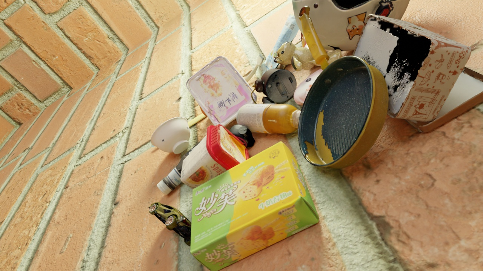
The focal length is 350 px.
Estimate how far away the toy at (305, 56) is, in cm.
81.4
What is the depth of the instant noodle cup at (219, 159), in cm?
74.4
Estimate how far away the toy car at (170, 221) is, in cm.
70.1
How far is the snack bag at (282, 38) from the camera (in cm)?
99.3
